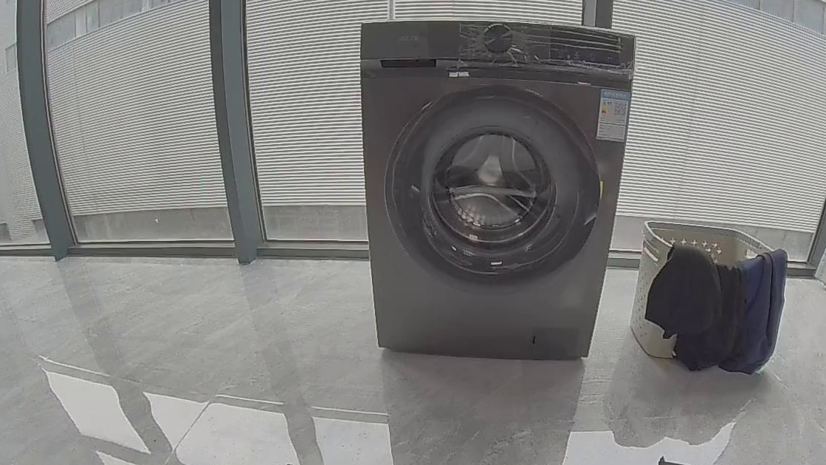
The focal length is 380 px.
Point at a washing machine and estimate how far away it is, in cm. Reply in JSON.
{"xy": [494, 125], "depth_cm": 78.2}
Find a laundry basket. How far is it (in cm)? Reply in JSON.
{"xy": [731, 247], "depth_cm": 110.4}
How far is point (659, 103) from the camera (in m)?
1.431
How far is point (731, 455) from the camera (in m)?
0.716
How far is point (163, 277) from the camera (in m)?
1.463
